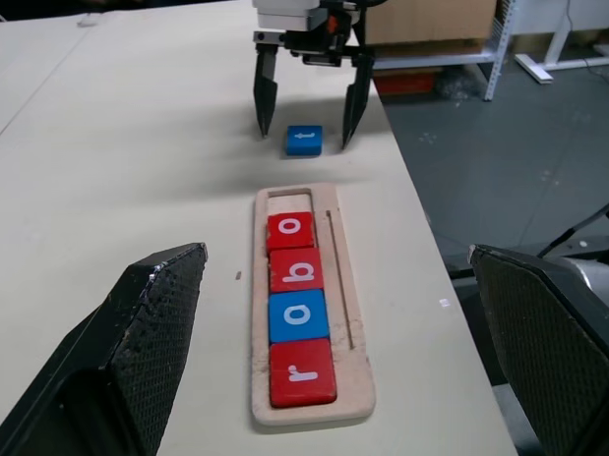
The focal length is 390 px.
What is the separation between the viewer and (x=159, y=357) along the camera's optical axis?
0.072 meters

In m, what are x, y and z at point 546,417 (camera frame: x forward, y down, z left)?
(0.071, 0.035, -0.045)

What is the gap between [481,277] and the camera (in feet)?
0.318

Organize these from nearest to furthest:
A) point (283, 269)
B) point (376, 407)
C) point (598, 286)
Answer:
point (376, 407), point (283, 269), point (598, 286)

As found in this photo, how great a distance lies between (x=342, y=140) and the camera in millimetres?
335

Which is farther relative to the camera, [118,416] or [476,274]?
[476,274]

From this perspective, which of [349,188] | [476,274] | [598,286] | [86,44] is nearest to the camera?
[476,274]

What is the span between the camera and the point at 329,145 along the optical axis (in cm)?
34.2

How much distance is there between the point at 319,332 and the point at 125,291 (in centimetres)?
14.9

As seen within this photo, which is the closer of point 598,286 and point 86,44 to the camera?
point 598,286

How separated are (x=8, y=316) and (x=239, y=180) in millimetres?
178

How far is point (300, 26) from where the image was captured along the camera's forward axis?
0.856 ft

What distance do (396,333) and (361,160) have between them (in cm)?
16.0

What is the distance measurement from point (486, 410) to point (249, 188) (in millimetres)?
215

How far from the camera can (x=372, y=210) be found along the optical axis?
283 mm

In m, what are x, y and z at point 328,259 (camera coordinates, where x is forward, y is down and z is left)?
(0.247, 0.020, -0.015)

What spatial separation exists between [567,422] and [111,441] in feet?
0.250

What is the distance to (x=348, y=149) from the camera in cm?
33.6

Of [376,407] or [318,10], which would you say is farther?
[318,10]

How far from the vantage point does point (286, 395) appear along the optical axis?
0.608ft

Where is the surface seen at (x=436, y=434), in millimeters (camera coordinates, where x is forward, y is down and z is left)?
(178, 96, -61)

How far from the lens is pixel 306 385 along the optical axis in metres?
0.188

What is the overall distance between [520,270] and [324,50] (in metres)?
0.259
